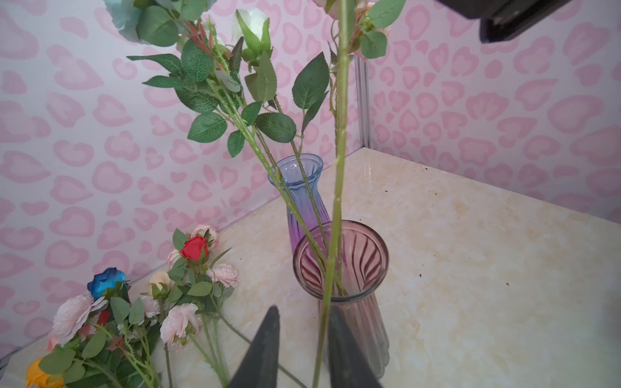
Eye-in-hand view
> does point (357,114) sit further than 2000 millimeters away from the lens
No
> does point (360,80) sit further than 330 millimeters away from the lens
Yes
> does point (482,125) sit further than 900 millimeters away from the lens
No
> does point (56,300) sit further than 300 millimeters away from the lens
Yes
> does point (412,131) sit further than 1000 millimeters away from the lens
No
